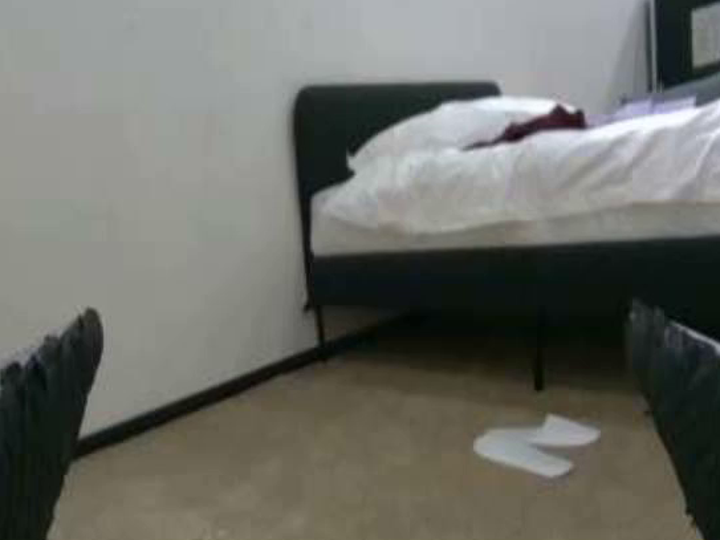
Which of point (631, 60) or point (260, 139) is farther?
point (631, 60)

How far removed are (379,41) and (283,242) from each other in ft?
2.872

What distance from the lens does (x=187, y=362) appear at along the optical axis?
2.225 m

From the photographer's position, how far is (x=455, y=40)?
3306 millimetres

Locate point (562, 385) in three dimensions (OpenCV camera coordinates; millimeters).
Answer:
(589, 256, 1921)

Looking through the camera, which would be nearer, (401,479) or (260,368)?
(401,479)

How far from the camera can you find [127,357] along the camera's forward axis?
6.796 ft

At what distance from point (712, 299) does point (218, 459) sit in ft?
4.282

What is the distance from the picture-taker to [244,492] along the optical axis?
5.112 feet

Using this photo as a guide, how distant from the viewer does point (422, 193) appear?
218.5cm

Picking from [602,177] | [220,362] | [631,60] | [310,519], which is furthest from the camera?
[631,60]

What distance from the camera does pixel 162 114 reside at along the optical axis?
2.201 meters

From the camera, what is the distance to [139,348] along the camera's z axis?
2.106 m

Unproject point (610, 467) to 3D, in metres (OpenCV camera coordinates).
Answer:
(0.534, 0.320, 1.404)

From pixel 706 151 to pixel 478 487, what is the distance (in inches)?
31.25

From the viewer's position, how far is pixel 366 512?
1.370 meters

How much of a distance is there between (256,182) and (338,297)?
1.494ft

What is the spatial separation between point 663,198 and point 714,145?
137mm

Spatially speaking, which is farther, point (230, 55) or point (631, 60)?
point (631, 60)

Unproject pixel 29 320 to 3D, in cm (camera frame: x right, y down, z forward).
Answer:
(-98.7, 11.3, 186.8)

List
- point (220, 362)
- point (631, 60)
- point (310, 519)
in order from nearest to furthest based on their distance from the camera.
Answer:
1. point (310, 519)
2. point (220, 362)
3. point (631, 60)

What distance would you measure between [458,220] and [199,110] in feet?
3.143

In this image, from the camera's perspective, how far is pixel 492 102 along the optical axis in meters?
2.699
